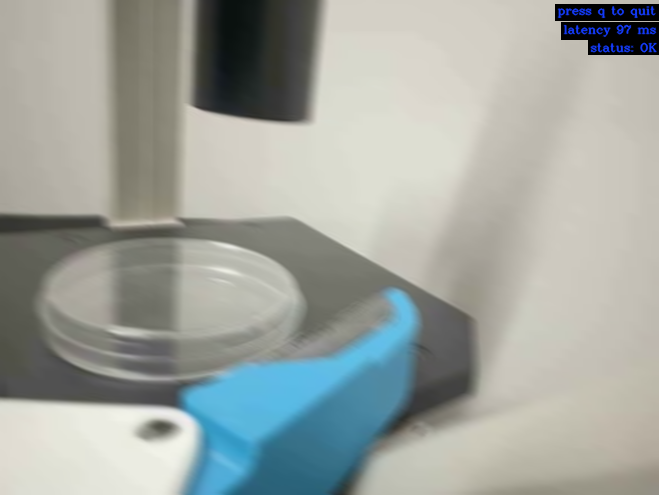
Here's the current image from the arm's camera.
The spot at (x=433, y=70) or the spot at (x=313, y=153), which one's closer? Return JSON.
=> {"value": "spot at (x=433, y=70)"}
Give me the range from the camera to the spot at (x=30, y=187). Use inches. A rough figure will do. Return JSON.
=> {"value_in": 28}
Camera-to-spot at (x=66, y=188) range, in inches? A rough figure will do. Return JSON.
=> {"value_in": 28}
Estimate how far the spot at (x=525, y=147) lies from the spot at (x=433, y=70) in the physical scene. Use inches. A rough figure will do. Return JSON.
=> {"value_in": 5}
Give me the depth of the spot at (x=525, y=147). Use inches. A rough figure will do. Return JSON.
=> {"value_in": 17}
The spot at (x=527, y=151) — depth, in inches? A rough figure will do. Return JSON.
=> {"value_in": 17}
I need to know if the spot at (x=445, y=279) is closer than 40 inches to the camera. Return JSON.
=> {"value": true}
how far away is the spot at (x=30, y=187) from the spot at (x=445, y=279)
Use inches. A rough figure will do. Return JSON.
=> {"value_in": 23}
